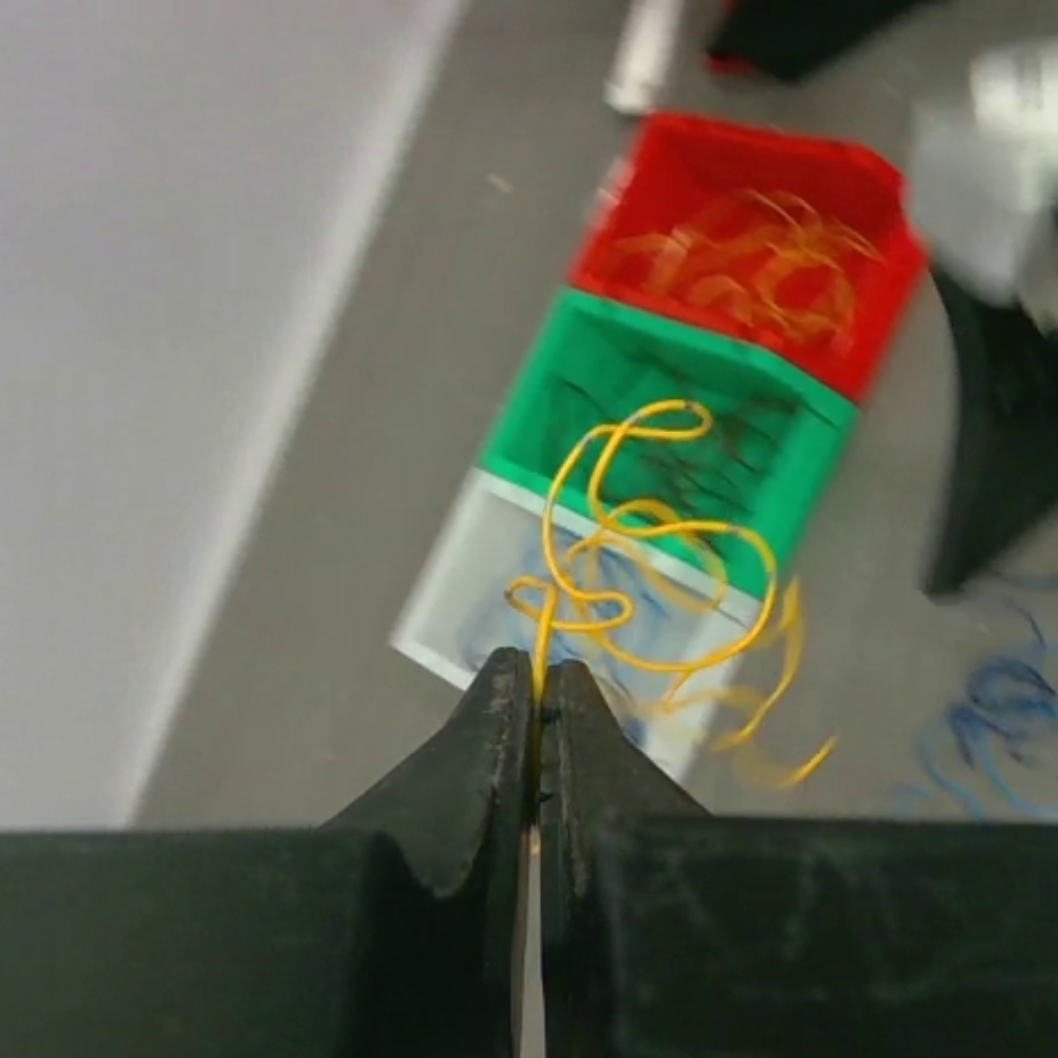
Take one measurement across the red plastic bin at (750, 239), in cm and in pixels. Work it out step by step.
True size ≈ 18.3 cm
Edges: (622, 178), (909, 293)
Size in pixels = √((909 − 622)² + (293 − 178)²) = 309 px
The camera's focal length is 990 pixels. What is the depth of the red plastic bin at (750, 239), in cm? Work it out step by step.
Distance = focal length × true size / size in pixels = 990 × 18.3 / 309 = 58.6 cm
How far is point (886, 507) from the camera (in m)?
0.559
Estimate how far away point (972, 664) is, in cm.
52.2
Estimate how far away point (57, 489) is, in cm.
66.1
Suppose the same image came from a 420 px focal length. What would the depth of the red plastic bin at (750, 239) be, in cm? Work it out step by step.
Distance = focal length × true size / size in pixels = 420 × 18.3 / 309 = 24.9 cm
